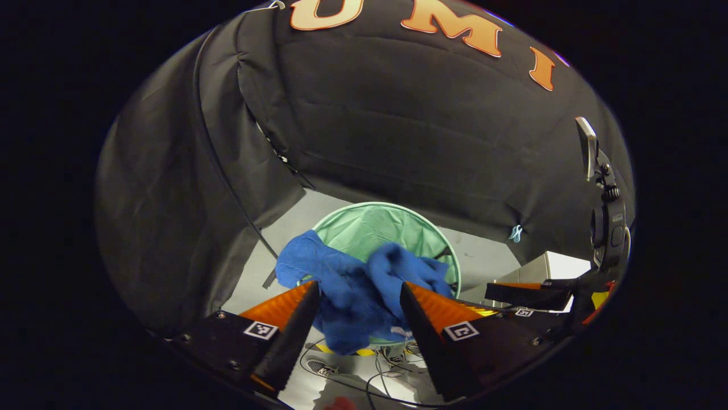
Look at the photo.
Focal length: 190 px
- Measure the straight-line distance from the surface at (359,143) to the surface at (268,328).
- 68.7 cm.
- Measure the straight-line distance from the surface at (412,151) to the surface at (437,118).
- 17.7 cm.
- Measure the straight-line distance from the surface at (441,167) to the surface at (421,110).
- 26.5 cm.
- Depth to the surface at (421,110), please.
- 49.7 cm.
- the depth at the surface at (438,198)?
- 76.6 cm.
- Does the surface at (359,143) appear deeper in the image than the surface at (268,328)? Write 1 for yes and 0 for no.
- 1
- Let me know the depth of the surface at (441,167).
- 64.7 cm.
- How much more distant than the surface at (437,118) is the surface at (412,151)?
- 12.8 cm.
